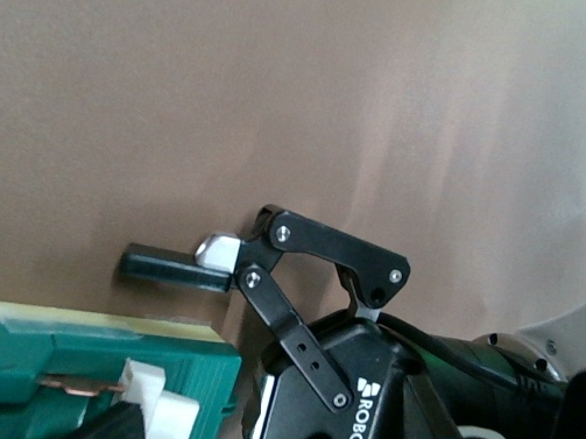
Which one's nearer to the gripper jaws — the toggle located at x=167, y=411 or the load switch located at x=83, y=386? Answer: toggle
